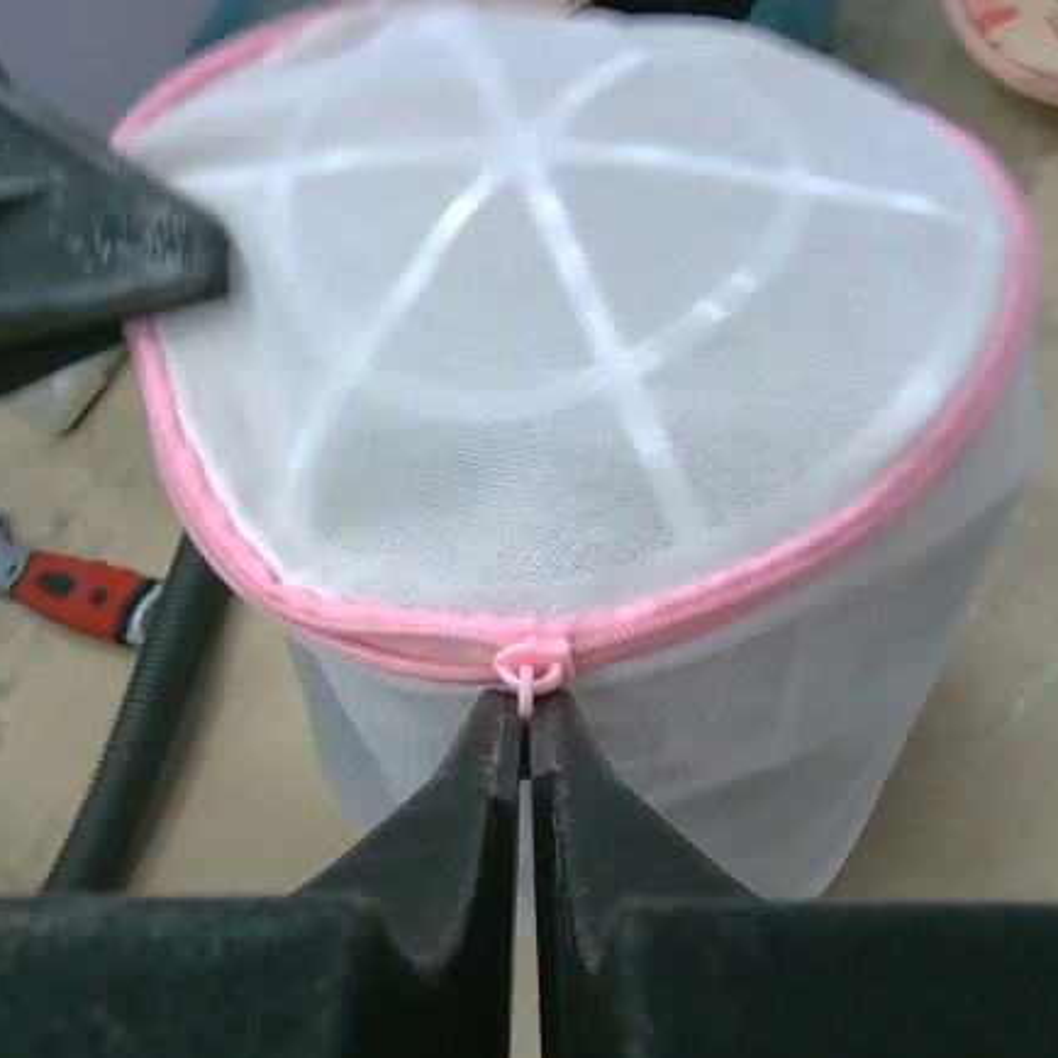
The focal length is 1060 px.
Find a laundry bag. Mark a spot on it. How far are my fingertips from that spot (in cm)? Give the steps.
Where the fingertips would meet: pixel (525, 711), depth: about 15.0 cm
Laundry bag: pixel (598, 432), depth: about 14.9 cm
Forward = object depth - fingertip depth = 14.9 - 15.0 = -0.1 cm
Right of the fingertips: about 1.0 cm
Down from the fingertips: about -3.9 cm
Distance = sqrt(forward^2 + right^2 + down^2) = sqrt((-0.1)^2 + 1.0^2 + (-3.9)^2) = 4.0 cm
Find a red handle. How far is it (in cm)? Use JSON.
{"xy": [81, 591], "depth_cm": 50.2}
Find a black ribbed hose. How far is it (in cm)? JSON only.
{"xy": [110, 827], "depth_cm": 40.8}
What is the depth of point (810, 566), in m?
0.141
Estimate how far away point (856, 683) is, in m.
0.166
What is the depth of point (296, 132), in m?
0.183
